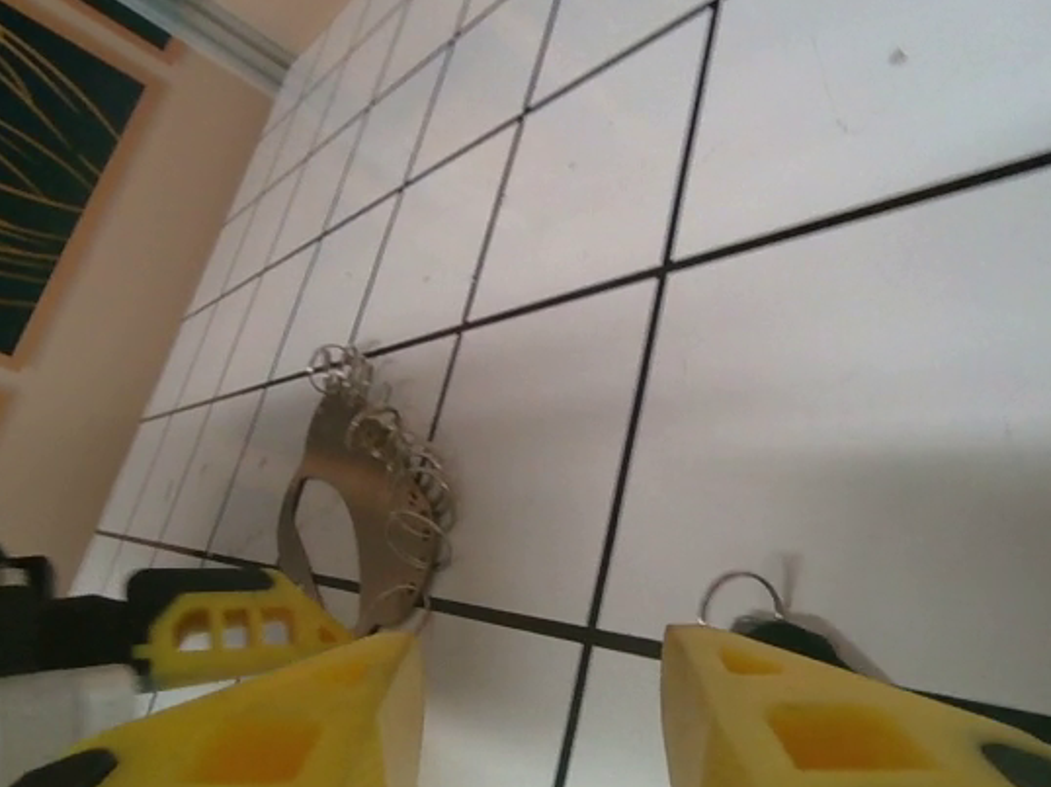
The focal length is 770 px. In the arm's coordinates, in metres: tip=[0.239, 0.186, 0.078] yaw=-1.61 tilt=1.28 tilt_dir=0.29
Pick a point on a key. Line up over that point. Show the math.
Key: pixel (788, 633)
Where the gripper would land: (845, 760)
Gap right in the image ≈ -0.004 m
Gap up in the image ≈ 0.022 m
Image right, in the arm's axes = (cos(yaw), sin(yaw)) = (cos(-1.61), sin(-1.61)) = (-0.039, -0.999)
Image up, in the arm's axes = (-sin(yaw), cos(yaw)) = (0.999, -0.039)
Move = gap right × image right + gap up × image up = -0.004 × (-0.039, -0.999) + 0.022 × (0.999, -0.039) = (0.022, 0.003) m
Goal = tip + move = (0.239, 0.186) + (0.022, 0.003) = (0.261, 0.189) m
Length of the move = √(0.022² + 0.003²) = 0.022 m
Lined up to begin with (within 0.02 m)? 0.022 ≥ 0.02, so no
